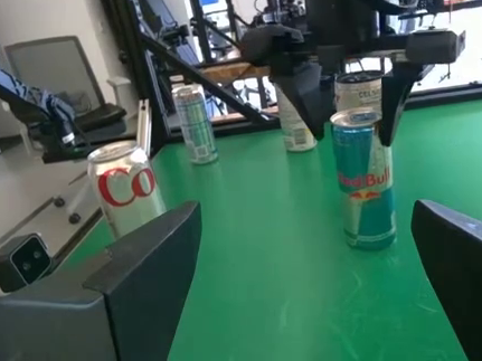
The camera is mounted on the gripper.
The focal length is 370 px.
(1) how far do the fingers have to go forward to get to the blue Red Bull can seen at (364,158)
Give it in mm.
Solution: 206
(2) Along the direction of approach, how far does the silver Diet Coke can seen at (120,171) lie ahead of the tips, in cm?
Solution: 25.1
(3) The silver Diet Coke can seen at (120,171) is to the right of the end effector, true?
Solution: no
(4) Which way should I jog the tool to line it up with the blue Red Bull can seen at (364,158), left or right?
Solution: right
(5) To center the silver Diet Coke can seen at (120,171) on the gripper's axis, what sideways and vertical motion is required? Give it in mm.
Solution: left 177 / down 88
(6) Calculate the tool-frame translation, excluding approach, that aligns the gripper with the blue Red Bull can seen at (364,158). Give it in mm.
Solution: right 62 / down 57
